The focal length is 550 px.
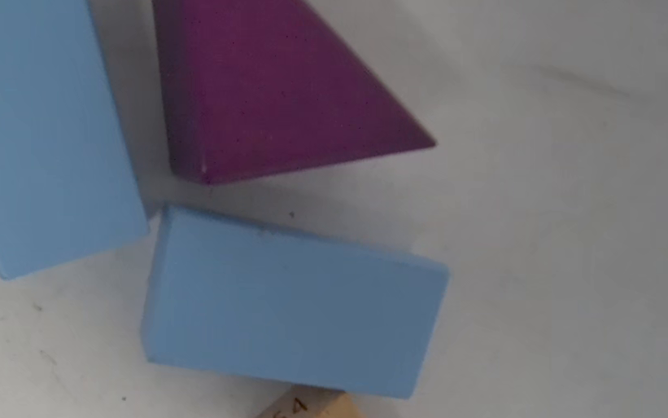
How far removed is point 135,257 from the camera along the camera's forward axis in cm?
11.1

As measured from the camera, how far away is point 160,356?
0.10 meters

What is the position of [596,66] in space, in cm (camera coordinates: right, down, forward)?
(5.8, -2.8, 15.4)

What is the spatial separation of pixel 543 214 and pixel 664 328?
0.175 ft

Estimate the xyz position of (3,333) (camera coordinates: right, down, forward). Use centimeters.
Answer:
(-6.8, 2.3, 9.9)

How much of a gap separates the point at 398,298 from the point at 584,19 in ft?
0.25

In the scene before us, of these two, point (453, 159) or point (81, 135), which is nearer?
point (81, 135)

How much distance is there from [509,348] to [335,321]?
0.06 metres

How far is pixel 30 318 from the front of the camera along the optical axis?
4.00 inches

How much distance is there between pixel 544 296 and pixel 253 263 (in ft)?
0.28

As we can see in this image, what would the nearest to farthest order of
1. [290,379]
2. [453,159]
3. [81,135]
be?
[81,135] → [290,379] → [453,159]

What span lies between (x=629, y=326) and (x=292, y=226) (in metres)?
0.10

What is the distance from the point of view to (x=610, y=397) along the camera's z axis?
0.555 ft

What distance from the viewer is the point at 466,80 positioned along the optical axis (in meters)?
0.14

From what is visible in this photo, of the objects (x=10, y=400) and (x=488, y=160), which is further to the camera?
(x=488, y=160)

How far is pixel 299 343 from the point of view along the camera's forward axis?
11.2 centimetres

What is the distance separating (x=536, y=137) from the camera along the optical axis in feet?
0.49

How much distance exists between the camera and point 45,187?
8.8 cm

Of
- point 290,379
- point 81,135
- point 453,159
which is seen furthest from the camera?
point 453,159

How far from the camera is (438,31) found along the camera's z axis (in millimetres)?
136

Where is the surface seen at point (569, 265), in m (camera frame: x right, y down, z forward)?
(0.057, 0.015, 0.157)

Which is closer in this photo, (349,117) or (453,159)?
(349,117)

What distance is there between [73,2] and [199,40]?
0.02 meters
